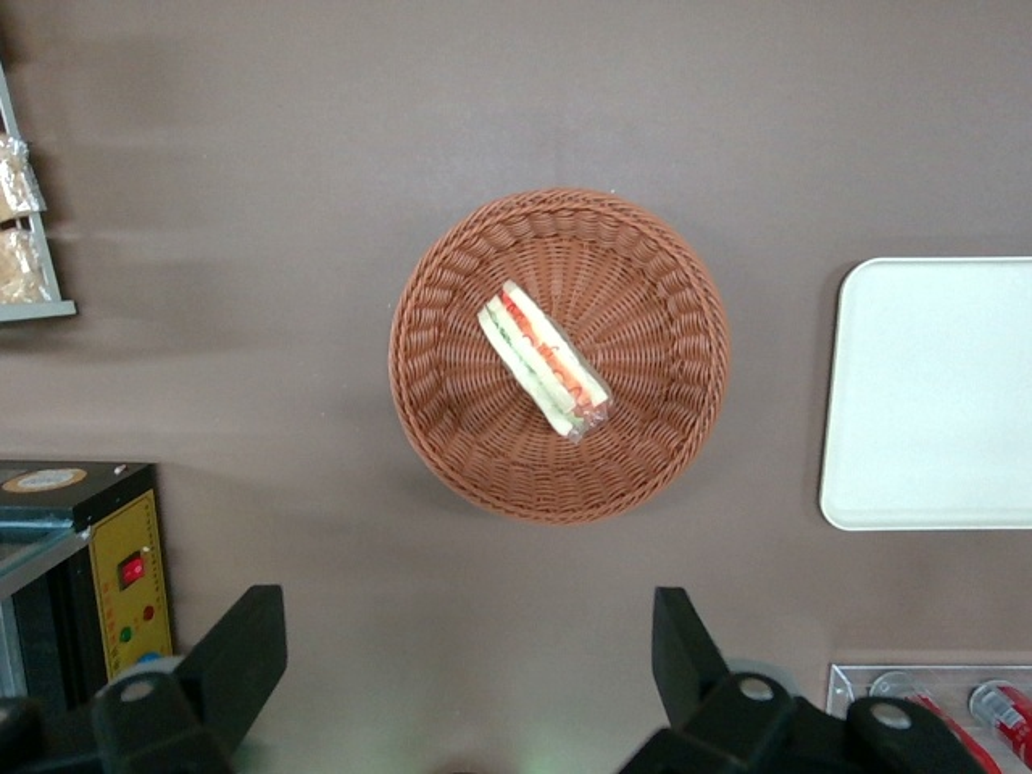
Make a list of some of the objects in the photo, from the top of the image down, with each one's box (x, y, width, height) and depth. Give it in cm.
- gray rack: [0, 66, 76, 256]; 56.1 cm
- brown wicker basket: [390, 189, 339, 335]; 56.8 cm
- plastic wrapped bread: [0, 229, 53, 74]; 54.5 cm
- white rectangular tray: [821, 258, 211, 273]; 60.2 cm
- wrapped sandwich: [477, 281, 136, 161]; 48.0 cm
- black and yellow machine: [0, 461, 173, 253]; 52.1 cm

